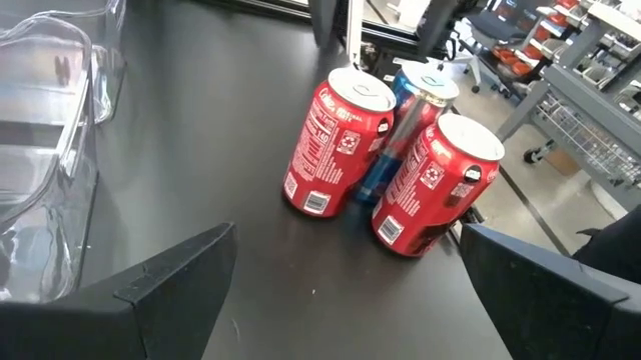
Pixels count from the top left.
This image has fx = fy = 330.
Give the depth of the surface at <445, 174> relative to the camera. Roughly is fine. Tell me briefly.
Depth: 9 inches.
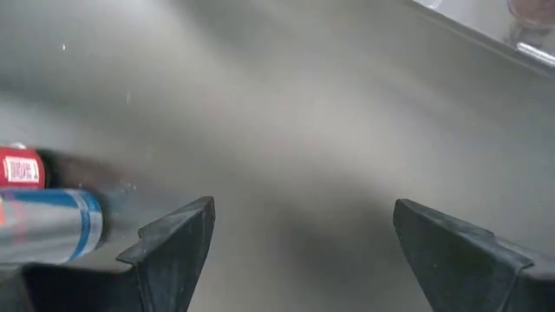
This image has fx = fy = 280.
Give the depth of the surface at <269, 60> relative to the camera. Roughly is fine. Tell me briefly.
Depth: 7 inches.
